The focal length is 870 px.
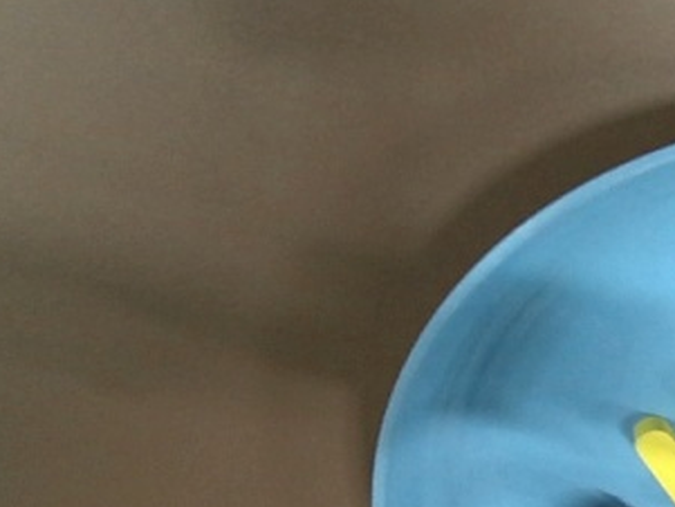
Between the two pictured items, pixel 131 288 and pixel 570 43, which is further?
pixel 131 288

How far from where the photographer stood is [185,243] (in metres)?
0.225

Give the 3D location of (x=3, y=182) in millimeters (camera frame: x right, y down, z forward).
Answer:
(-84, -18, 234)

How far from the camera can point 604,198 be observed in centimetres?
16.8

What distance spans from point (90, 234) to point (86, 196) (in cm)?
1.0

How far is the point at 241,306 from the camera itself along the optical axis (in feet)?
0.743

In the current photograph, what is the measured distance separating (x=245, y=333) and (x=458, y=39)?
3.65 inches

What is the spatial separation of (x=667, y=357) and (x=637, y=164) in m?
0.056

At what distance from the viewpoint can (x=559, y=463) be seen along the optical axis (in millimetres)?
209

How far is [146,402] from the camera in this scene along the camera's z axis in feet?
0.803

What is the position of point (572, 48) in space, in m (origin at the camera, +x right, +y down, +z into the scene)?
(0.051, -0.044, 0.182)

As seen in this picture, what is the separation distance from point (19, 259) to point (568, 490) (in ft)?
0.507

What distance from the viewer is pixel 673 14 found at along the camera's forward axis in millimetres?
174

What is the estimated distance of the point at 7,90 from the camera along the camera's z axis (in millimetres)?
225

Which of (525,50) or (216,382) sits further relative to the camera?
(216,382)

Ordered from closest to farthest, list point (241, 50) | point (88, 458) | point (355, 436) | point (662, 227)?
1. point (662, 227)
2. point (241, 50)
3. point (355, 436)
4. point (88, 458)

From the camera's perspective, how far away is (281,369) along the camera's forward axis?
0.752ft

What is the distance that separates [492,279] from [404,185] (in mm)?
36

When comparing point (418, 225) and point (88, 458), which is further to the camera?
point (88, 458)

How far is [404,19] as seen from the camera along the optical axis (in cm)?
19.1

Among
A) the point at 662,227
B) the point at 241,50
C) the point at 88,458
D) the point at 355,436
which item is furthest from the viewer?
the point at 88,458

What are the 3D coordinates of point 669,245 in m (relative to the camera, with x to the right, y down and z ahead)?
(0.073, -0.002, 0.183)
